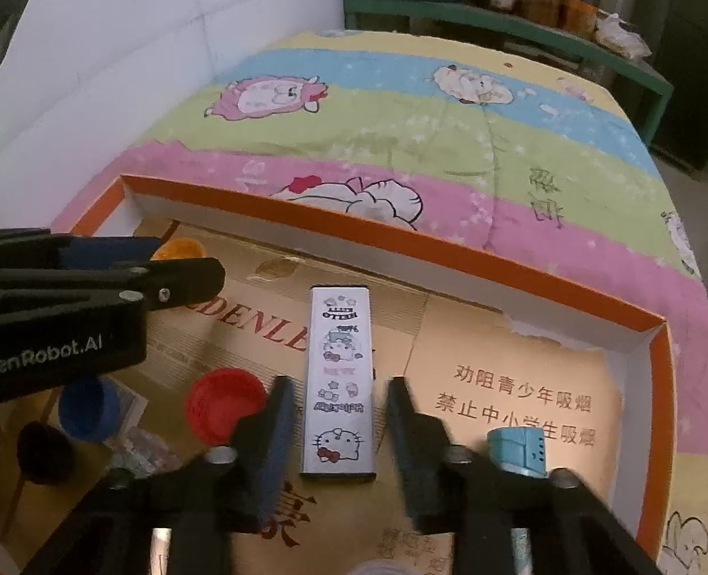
### From this vantage point, how far off is the white box near column 339, row 381?
0.121 m.

### Tell me if the spot at column 162, row 51 is beyond 0.2 m from the camera.
Yes.

### Which sits further from the lens, the spot at column 52, row 433 or the spot at column 619, row 121?
The spot at column 619, row 121.

### ok so the spot at column 301, row 277 and the spot at column 592, row 116, which one is further away from the camera in this shot
The spot at column 592, row 116.

### depth check: the spot at column 355, row 103 vs the spot at column 285, row 567, which is farther
The spot at column 355, row 103.

